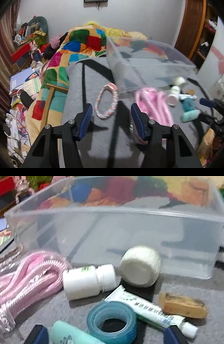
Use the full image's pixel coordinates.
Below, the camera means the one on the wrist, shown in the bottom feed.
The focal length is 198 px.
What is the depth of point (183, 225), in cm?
16.0
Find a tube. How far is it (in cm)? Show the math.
Location: (149, 311)
Edges: (147, 323), (156, 304)
Size in pixels = sqrt((156 - 147)^2 + (323 - 304)^2) = 21 px
Real size: about 1.7 cm
Depth = focal length * real size / size in pixels = 198 * 1.7 / 21 = 16.0 cm
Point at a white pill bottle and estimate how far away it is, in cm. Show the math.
Location: (90, 279)
Edges: (63, 286), (118, 276)
Size in pixels = sqrt((118 - 63)^2 + (286 - 276)^2) = 56 px
Real size: about 5.3 cm
Depth = focal length * real size / size in pixels = 198 * 5.3 / 56 = 18.7 cm
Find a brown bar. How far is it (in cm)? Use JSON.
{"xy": [183, 305], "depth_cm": 14.7}
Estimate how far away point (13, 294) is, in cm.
18.8
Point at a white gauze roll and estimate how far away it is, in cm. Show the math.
Location: (140, 265)
Edges: (134, 286), (146, 246)
Size in pixels = sqrt((146 - 134)^2 + (286 - 246)^2) = 42 px
Real size: about 4.1 cm
Depth = focal length * real size / size in pixels = 198 * 4.1 / 42 = 19.3 cm
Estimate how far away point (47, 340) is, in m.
0.112
